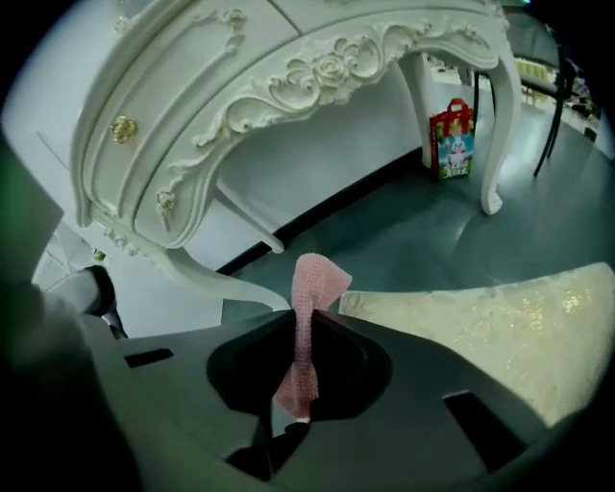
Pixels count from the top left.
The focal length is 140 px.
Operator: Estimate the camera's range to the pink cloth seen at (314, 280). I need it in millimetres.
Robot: 104 mm
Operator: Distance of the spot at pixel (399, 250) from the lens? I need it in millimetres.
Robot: 509 mm
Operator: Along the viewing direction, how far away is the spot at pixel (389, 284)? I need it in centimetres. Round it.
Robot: 48 cm
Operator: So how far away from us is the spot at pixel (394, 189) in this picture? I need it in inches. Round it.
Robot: 25 in
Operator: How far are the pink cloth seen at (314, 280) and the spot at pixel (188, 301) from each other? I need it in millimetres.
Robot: 994 mm
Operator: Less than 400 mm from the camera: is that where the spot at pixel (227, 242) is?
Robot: No
